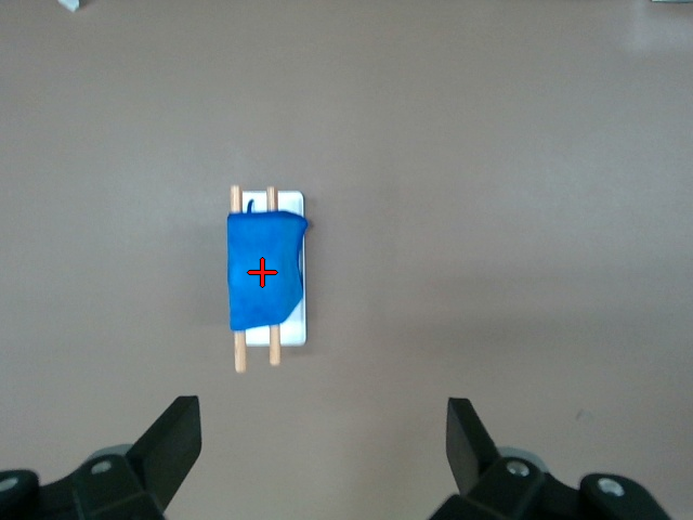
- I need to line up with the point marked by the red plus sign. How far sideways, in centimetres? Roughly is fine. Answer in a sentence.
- Centering the tool tip on the point marked by the red plus sign calls for a sideways translation of 10 cm to the left.
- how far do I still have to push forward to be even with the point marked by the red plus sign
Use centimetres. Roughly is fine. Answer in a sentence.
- The along-axis distance from the fingertips to the point marked by the red plus sign works out to 38 cm.
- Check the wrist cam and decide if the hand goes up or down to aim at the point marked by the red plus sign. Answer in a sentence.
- Judging by the wrist camera, the tool tip reaches alignment with the point marked by the red plus sign by moving up.
